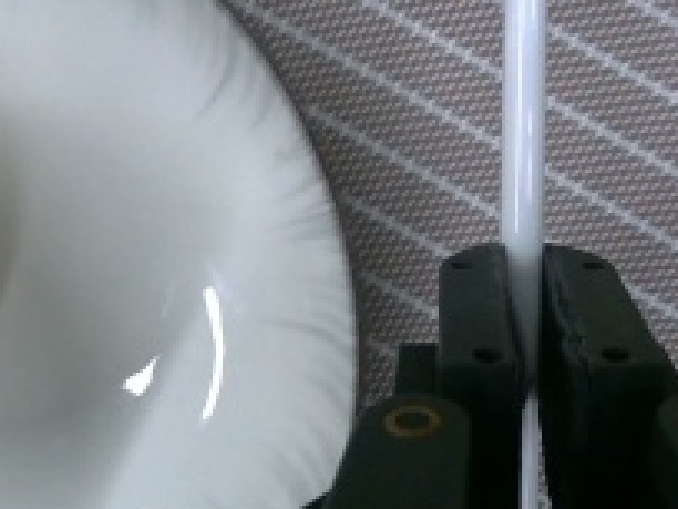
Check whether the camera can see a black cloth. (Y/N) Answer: N.
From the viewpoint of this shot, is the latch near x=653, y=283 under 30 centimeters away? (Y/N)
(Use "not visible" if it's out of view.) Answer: not visible
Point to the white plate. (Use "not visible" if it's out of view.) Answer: x=94, y=244
